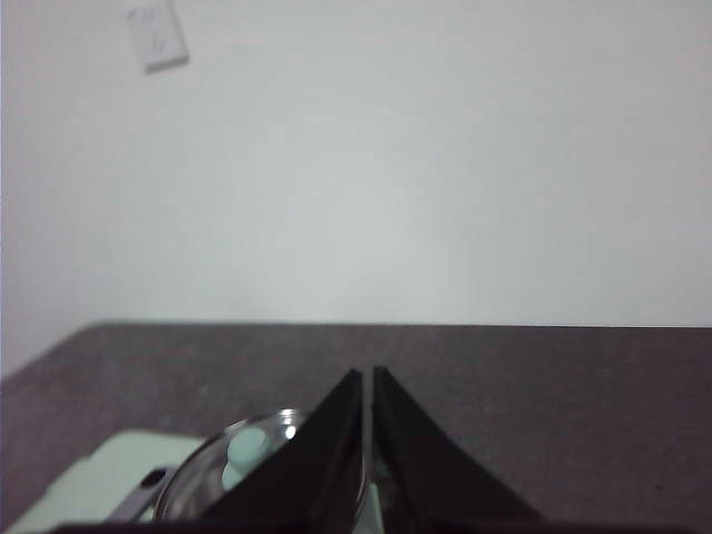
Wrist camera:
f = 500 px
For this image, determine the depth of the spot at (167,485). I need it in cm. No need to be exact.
around 39 cm
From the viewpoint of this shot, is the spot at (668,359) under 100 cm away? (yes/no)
yes
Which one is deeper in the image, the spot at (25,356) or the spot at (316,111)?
the spot at (25,356)
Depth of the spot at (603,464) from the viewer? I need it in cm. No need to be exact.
around 51 cm
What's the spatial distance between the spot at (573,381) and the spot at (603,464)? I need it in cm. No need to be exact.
around 14 cm
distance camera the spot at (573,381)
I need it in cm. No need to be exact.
around 64 cm
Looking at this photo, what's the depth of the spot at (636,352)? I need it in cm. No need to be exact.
around 67 cm
